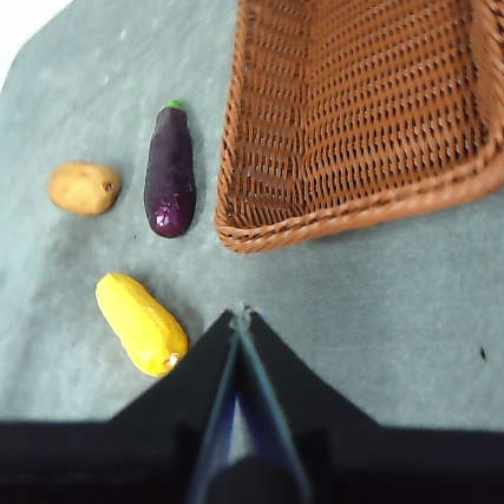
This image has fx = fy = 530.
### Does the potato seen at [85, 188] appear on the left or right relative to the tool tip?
left

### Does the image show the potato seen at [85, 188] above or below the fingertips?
above

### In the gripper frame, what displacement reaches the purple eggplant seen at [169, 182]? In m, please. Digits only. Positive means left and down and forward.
0.064, 0.062, 0.319

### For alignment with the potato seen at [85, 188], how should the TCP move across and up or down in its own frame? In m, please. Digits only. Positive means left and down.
0.160, 0.092

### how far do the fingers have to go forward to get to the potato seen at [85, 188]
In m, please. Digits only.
0.395

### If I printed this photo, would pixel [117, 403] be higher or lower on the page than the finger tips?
lower

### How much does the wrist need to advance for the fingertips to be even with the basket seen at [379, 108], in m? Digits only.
0.238

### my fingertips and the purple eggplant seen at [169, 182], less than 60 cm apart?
yes

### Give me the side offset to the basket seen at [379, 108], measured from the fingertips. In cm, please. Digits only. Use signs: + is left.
-8.9

